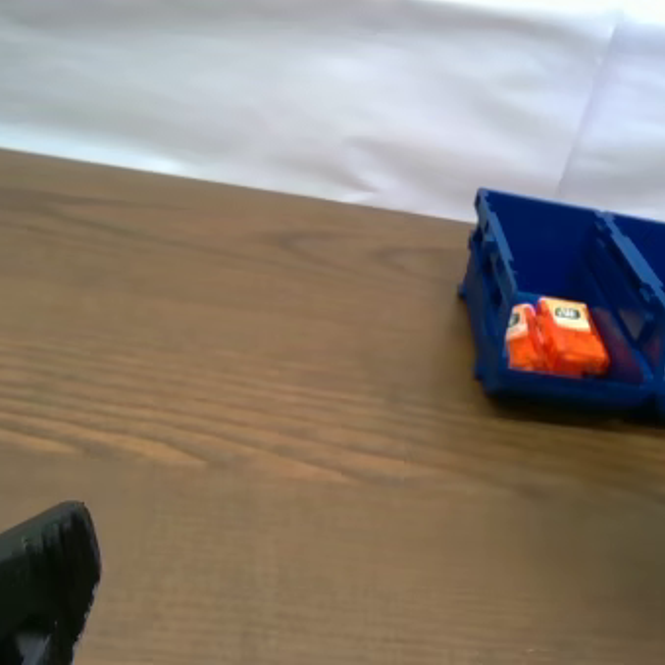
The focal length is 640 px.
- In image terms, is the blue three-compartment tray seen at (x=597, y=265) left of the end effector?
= no
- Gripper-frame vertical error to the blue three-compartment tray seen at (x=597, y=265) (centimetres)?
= down by 10.2
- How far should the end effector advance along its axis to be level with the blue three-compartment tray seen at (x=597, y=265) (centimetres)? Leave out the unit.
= 36.7
